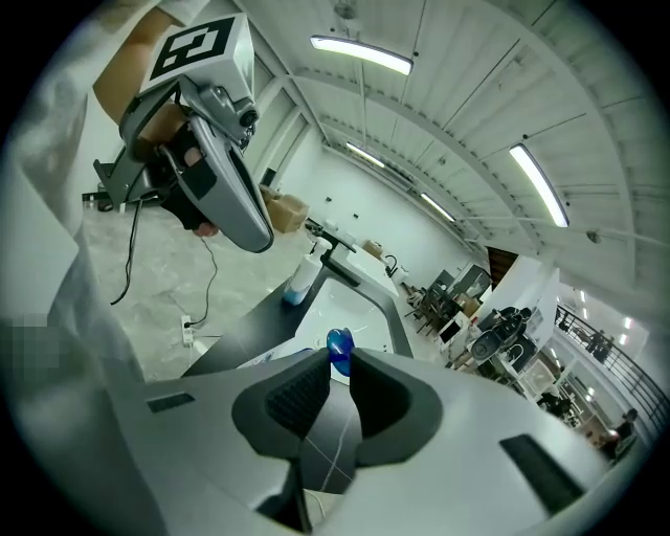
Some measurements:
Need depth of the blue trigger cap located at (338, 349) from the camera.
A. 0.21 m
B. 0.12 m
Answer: B. 0.12 m
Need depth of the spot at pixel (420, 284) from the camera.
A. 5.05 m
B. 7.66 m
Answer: A. 5.05 m
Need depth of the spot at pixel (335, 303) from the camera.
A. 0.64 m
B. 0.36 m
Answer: A. 0.64 m
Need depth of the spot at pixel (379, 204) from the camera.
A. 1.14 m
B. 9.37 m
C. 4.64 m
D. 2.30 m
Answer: C. 4.64 m
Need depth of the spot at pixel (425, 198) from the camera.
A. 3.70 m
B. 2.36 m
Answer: A. 3.70 m
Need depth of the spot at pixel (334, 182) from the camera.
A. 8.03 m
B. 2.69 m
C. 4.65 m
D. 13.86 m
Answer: C. 4.65 m
